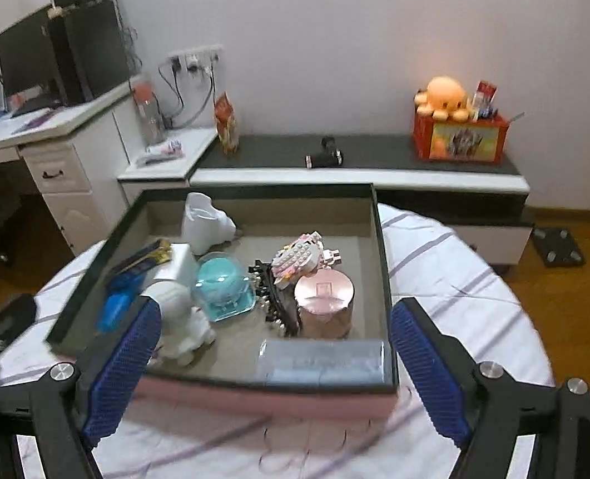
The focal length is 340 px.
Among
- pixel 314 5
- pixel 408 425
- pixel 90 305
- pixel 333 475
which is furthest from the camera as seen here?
pixel 314 5

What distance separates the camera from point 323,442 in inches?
8.63

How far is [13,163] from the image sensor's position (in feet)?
5.742

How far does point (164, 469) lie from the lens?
0.202m

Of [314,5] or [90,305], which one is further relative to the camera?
[314,5]

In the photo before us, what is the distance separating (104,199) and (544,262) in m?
1.805

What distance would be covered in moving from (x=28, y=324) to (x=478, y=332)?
0.330 meters

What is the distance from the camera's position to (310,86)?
1221 mm

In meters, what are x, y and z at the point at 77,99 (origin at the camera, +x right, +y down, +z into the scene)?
(-0.804, -0.509, 1.007)

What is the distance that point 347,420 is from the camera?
230 mm

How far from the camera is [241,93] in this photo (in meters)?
1.274

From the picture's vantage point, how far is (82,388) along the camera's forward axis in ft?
0.222

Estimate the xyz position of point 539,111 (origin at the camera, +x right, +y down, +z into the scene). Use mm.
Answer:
(1044, -507, 1099)

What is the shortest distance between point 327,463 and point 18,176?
262.0cm

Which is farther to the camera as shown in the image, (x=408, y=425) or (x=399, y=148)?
(x=399, y=148)

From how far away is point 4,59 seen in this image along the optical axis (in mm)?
1054

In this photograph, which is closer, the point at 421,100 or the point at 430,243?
the point at 430,243

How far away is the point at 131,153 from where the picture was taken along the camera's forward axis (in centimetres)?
123.4

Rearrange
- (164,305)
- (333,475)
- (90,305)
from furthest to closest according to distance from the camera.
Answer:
(90,305) → (164,305) → (333,475)

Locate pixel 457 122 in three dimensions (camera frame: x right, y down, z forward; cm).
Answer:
(55.2, -37.9, 101.0)

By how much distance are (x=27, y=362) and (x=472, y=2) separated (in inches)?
58.88

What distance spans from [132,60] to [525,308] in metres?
1.876

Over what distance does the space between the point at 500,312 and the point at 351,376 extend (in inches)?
7.17
